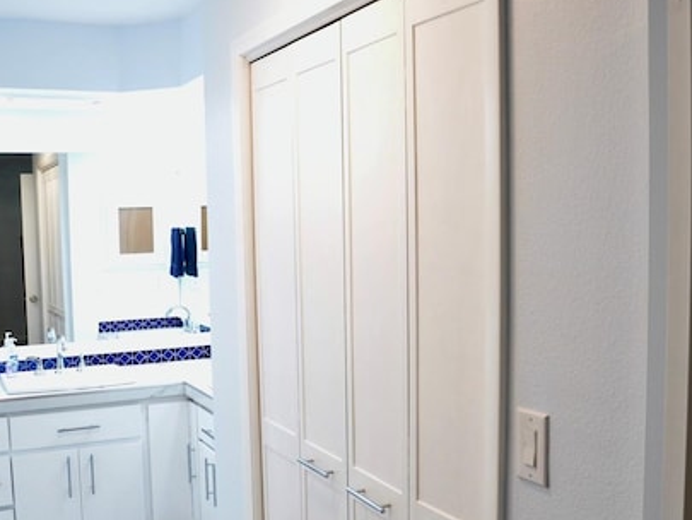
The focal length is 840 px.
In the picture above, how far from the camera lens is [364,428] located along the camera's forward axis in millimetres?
1912

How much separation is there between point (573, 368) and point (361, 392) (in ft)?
2.46

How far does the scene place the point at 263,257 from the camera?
2408mm

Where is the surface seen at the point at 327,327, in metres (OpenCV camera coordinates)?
(-0.05, 0.17, 2.06)

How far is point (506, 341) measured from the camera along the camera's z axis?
4.51ft

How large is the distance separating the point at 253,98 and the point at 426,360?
111cm

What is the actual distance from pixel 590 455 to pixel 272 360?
1.30m

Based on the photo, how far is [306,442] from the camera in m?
2.21

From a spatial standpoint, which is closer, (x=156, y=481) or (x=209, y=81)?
(x=209, y=81)

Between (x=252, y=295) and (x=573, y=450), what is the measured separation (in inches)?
53.8

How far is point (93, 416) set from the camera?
143 inches

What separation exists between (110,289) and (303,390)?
89.4 inches

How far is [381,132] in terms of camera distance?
179cm

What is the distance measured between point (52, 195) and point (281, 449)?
2.21 meters

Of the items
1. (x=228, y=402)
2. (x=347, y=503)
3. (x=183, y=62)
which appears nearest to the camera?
(x=347, y=503)

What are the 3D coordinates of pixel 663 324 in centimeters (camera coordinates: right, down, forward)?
(40, 8, 105)

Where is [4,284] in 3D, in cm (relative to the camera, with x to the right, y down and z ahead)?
(-157, 11, 383)

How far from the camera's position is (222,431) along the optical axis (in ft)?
9.22

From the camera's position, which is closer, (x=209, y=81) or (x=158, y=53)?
(x=209, y=81)

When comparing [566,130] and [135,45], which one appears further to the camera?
[135,45]

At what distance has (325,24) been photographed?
203cm

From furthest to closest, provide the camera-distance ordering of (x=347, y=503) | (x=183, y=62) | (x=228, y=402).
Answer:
(x=183, y=62) → (x=228, y=402) → (x=347, y=503)

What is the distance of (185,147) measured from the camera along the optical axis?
4454 millimetres
